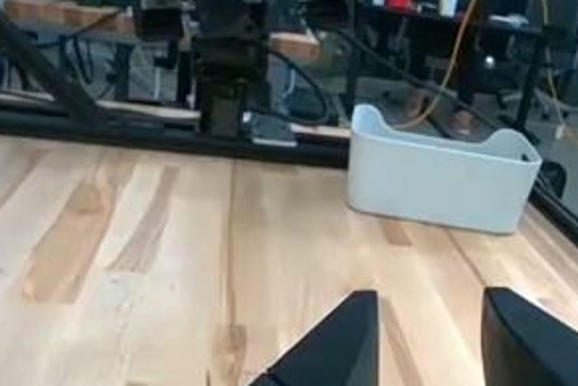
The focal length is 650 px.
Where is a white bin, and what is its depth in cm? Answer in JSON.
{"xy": [422, 179], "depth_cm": 63.5}
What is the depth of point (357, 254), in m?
0.565
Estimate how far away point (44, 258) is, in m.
0.467
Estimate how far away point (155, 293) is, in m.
0.447
